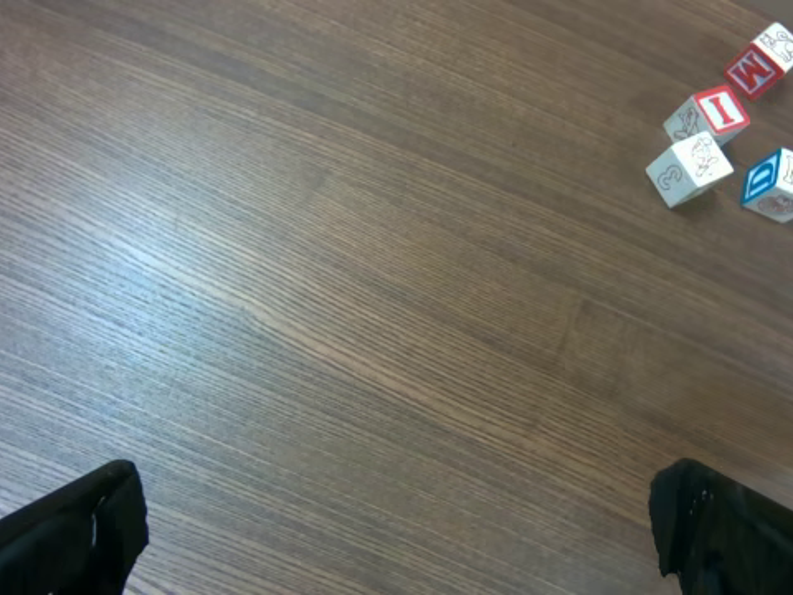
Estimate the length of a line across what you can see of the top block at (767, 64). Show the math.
Physical size ≈ 2.9 cm
Opposite edges: (750, 46), (780, 77)
Size in pixels = √((780 - 750)² + (77 - 46)²) = 43 px
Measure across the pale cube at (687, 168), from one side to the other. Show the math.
Physical size ≈ 3.2 cm
Opposite edges: (672, 144), (702, 190)
Size in pixels = √((702 - 672)² + (190 - 144)²) = 55 px
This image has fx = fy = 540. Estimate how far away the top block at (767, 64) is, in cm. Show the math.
Distance from the camera = focal length · physical size / size in pixels = 540 · 2.9 / 43 = 36.4 cm
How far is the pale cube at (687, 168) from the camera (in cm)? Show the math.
Distance from the camera = focal length · physical size / size in pixels = 540 · 3.2 / 55 = 31.4 cm
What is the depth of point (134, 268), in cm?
27.7
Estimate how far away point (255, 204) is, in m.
0.298
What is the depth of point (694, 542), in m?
0.088
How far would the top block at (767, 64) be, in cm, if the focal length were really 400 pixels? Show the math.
Distance from the camera = focal length · physical size / size in pixels = 400 · 2.9 / 43 = 27.0 cm
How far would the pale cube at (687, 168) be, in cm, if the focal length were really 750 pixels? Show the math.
Distance from the camera = focal length · physical size / size in pixels = 750 · 3.2 / 55 = 43.6 cm
